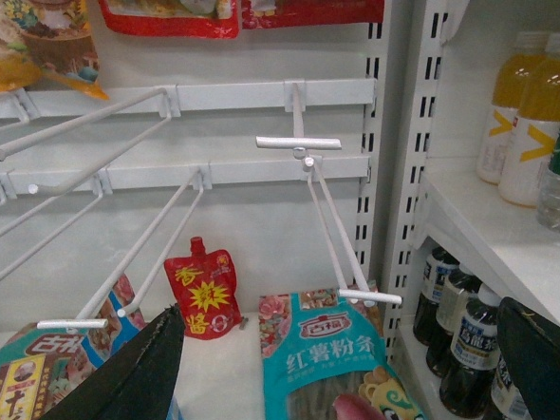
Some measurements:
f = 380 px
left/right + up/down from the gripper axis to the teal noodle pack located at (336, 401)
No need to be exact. 3 centimetres to the right, 33 centimetres down
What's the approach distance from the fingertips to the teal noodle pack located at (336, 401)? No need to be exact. ~22 centimetres
